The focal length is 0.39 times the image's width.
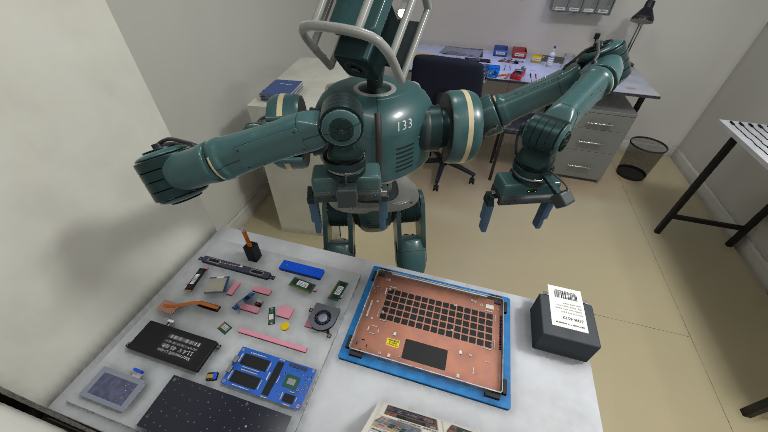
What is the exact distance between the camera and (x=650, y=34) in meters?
2.421

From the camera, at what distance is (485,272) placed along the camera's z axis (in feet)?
6.283

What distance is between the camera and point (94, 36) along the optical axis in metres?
0.609

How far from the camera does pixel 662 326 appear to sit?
1667 mm

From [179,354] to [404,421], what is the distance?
517mm

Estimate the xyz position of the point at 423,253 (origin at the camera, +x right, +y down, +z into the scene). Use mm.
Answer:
(142, 135, 1142)

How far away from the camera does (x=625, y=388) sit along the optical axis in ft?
4.721

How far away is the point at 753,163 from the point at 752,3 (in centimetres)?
111.3

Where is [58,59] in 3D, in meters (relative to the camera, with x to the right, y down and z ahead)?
(-0.579, -0.278, 0.564)

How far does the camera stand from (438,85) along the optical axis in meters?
1.907

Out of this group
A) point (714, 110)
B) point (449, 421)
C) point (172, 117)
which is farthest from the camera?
point (714, 110)

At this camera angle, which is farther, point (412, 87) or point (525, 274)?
point (525, 274)

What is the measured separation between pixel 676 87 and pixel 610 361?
2422 millimetres

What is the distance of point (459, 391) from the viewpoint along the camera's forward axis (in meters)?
0.671

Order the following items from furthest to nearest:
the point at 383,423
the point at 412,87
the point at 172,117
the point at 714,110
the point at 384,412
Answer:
the point at 714,110 > the point at 172,117 > the point at 412,87 > the point at 384,412 > the point at 383,423

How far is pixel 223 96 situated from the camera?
1808mm

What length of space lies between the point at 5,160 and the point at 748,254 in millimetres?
3270

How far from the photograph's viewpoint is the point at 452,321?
0.788 m

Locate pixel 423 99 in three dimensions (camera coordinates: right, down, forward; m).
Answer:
(0.095, -0.279, 0.759)

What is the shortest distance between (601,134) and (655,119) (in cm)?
92.7

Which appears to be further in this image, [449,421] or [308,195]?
[449,421]

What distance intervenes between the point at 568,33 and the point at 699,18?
83.6 cm
